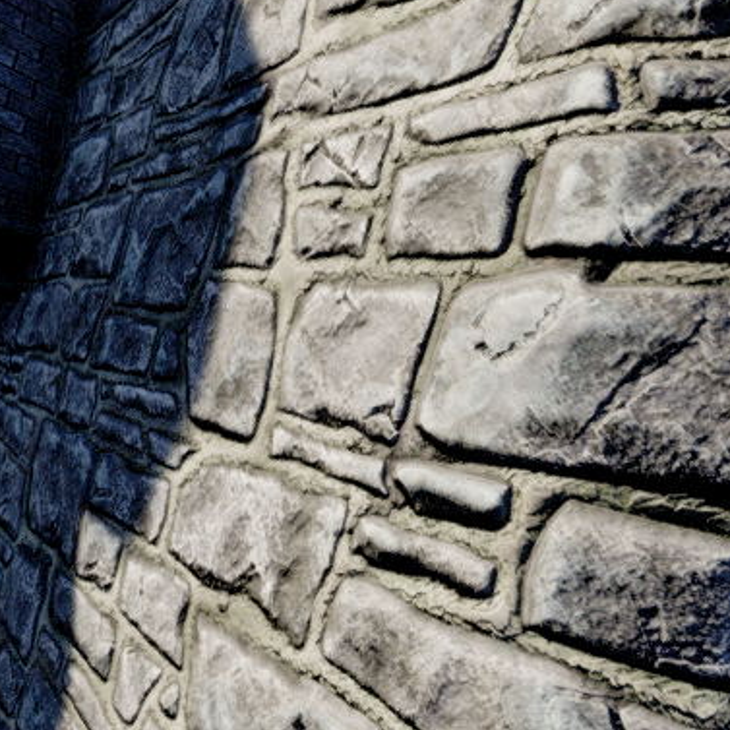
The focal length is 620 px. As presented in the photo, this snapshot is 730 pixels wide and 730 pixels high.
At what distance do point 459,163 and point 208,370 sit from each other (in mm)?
1137

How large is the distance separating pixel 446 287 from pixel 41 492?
264 centimetres

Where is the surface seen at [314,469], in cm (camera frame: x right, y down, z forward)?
(-14, 29, 170)

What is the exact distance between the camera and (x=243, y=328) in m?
2.10

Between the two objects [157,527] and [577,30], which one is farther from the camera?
[157,527]

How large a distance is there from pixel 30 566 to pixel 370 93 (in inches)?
110

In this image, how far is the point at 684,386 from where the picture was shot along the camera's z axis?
121 cm

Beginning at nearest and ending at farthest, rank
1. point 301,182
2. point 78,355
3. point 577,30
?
point 577,30 < point 301,182 < point 78,355

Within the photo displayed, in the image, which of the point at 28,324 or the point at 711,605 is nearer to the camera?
the point at 711,605

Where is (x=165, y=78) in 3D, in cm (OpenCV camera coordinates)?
(-98, -138, 305)

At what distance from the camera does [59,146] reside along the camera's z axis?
415 centimetres

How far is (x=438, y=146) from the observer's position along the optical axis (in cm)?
164

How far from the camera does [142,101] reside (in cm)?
321

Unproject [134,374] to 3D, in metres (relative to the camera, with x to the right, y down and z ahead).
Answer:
(-1.00, 0.05, 2.62)

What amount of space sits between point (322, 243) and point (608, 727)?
1411 mm

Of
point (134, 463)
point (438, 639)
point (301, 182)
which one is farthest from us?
point (134, 463)

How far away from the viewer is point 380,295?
1.67 m

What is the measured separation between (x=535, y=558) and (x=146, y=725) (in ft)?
5.16

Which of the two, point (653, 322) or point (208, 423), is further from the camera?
point (208, 423)

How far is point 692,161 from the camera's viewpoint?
127cm

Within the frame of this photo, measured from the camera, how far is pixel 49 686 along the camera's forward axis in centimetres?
260

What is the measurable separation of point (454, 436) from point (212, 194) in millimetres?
1569

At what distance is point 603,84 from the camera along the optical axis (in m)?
1.36
